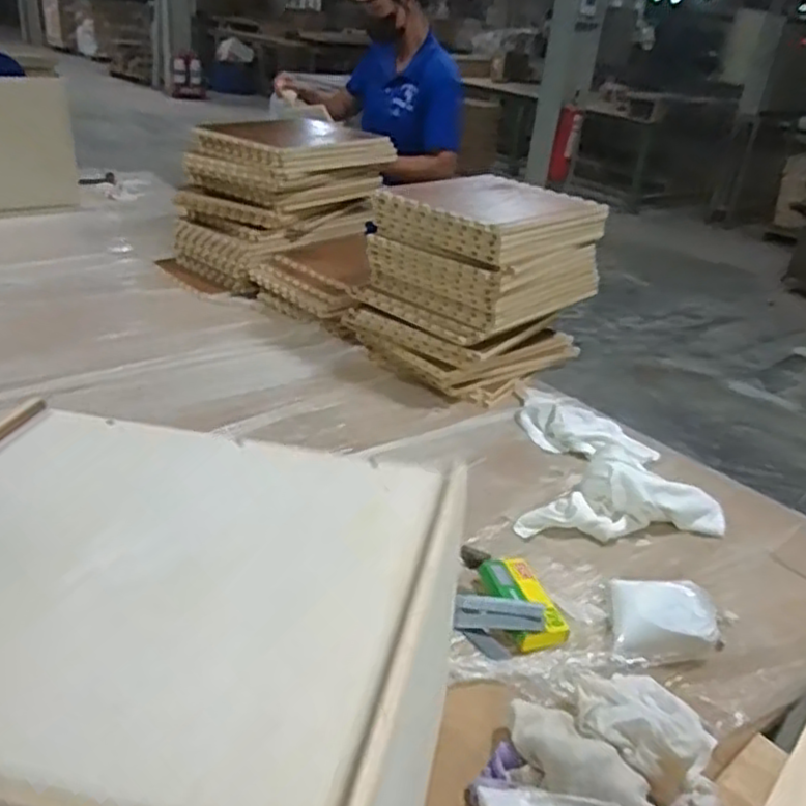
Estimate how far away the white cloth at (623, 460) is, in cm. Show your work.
Edge pixels: (514, 524), (726, 524)
Real span ≈ 32.5 cm
Span in the image = 726 - 514 = 212 px
Focal length ≈ 750 px
Depth = focal length × real span / span in the image = 750 × 32.5 / 212 = 115.0 cm
